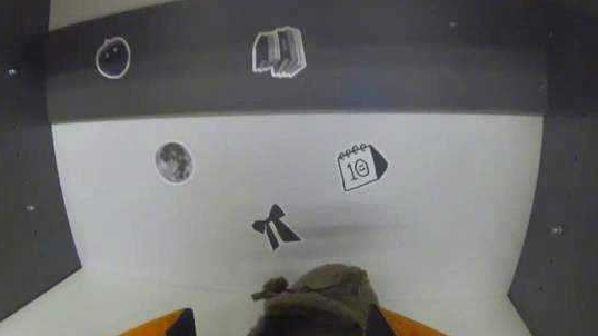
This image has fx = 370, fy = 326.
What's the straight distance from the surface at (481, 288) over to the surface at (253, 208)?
23.3 cm

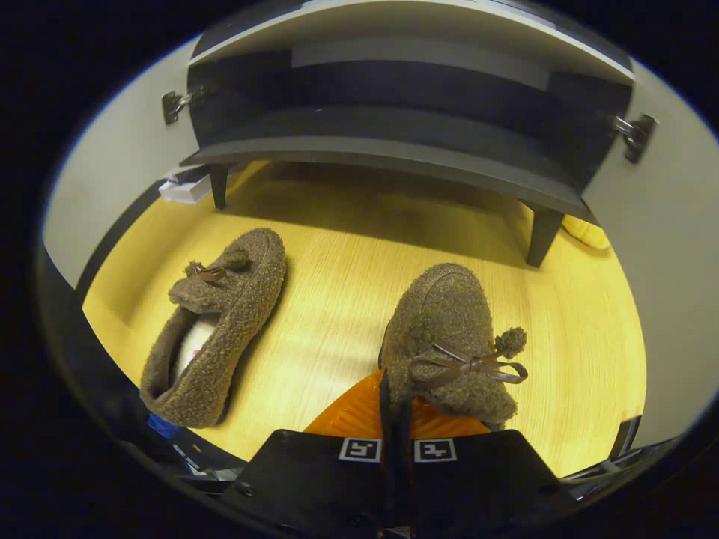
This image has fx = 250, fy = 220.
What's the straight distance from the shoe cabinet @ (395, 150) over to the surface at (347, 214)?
13.1 cm

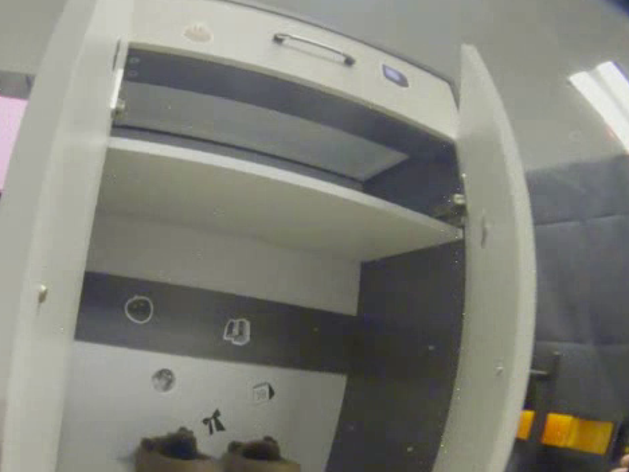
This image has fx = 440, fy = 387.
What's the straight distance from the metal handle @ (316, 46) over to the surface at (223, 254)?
41.3 cm

